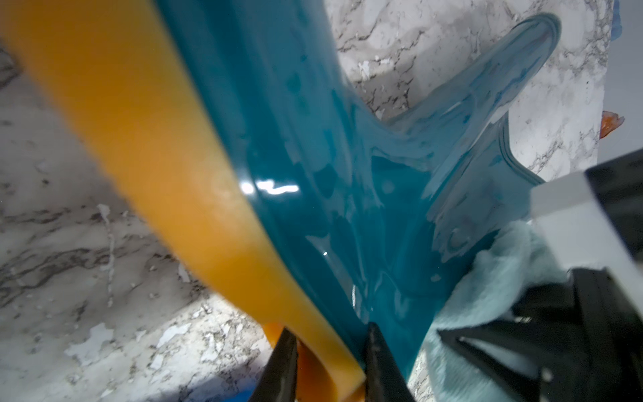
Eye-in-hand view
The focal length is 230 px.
How much does the wrist need to advance for the fingertips to be even with the cloth at (x=485, y=286)? (Unit: cm) Just the number. -> 4.1
Measure the sideways offset of the cloth at (x=485, y=286) from the jaws. (Unit: cm) -> right by 10.0
